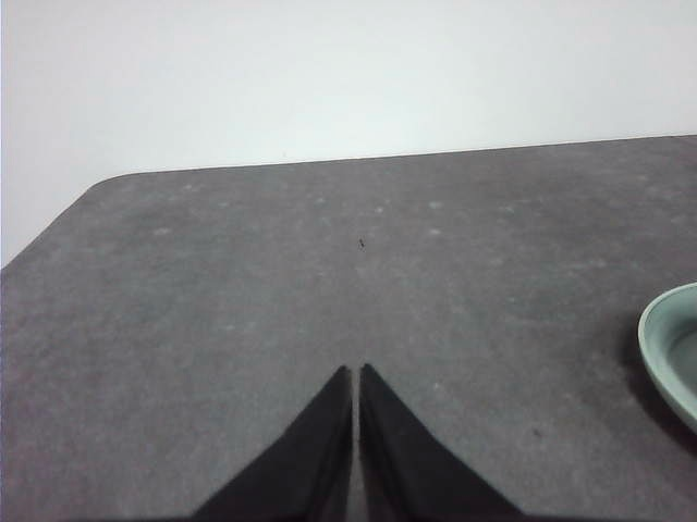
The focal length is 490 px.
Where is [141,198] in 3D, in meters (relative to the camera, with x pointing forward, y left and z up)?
(0.614, 0.267, 0.078)

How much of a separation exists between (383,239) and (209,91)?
1.114 feet

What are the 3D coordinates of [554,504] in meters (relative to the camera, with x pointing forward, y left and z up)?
(0.237, -0.095, -0.116)

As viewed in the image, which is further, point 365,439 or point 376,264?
point 376,264

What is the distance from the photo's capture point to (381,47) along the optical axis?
0.644m

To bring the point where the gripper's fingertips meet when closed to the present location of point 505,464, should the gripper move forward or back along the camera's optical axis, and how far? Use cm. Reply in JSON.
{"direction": "forward", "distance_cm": 13.4}

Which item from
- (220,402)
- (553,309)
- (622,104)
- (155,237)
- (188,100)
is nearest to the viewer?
(220,402)

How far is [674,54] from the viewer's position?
2.246ft

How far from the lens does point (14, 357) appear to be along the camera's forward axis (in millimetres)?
347

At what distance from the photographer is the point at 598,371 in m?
0.316

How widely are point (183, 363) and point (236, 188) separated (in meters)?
0.339

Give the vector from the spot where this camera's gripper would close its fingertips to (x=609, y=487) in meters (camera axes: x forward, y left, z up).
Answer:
(0.120, -0.123, -0.081)

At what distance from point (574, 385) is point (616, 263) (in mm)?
172

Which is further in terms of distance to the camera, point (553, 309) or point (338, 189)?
point (338, 189)

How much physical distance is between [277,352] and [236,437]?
0.241ft

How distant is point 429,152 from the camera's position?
717mm

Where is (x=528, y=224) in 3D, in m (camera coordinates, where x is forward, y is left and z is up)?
(0.505, -0.175, 0.038)

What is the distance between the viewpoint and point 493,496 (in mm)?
71

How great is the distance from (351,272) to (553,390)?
0.640 ft

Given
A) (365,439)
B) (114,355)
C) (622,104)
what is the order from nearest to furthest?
(365,439) < (114,355) < (622,104)

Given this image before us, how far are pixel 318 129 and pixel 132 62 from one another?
24.7 cm

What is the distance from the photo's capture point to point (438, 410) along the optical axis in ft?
0.956

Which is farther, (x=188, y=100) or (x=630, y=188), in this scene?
(x=188, y=100)

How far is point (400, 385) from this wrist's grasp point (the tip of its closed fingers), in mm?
196

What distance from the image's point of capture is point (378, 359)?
0.333 meters

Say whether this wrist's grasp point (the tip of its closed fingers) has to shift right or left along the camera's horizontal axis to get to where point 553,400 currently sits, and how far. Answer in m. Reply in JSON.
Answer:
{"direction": "right", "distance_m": 0.116}

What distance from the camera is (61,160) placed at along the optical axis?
0.672 meters
